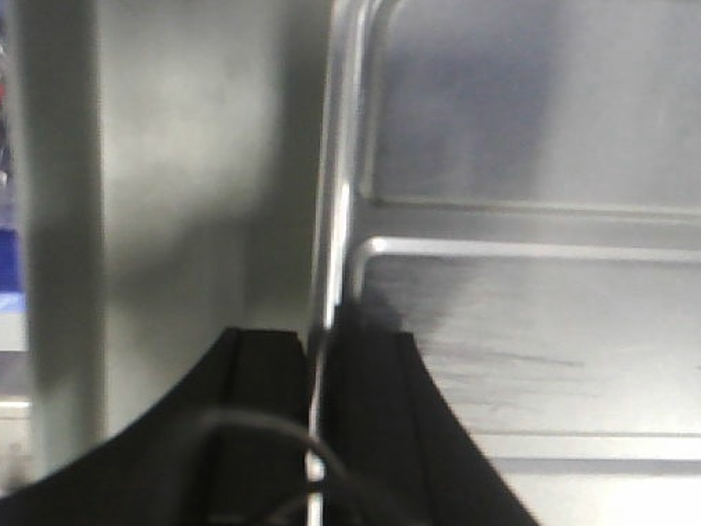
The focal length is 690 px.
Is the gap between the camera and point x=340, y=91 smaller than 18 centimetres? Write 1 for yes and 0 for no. 1
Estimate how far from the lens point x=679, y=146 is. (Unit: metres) 0.130
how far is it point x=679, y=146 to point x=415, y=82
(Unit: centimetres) 5.1
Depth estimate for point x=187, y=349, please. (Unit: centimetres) 13.8
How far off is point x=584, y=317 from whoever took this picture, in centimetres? 13.9
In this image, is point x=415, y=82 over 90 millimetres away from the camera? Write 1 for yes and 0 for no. 1
